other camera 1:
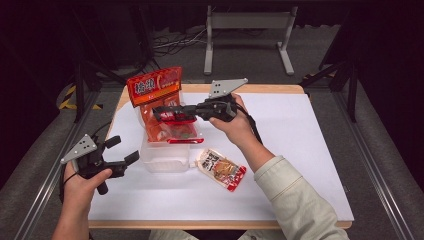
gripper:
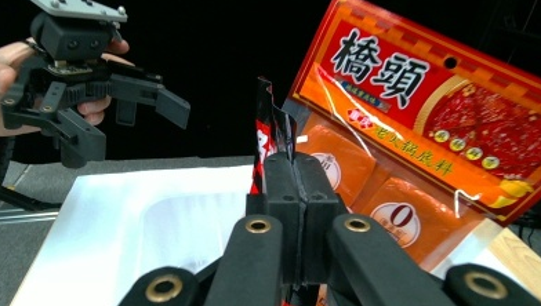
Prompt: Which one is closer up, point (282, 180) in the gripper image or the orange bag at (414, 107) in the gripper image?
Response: point (282, 180) in the gripper image

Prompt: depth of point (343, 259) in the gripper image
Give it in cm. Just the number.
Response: 6.6

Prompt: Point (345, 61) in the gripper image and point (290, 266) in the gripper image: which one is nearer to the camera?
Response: point (290, 266) in the gripper image

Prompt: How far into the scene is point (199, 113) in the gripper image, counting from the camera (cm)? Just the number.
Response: 116.9

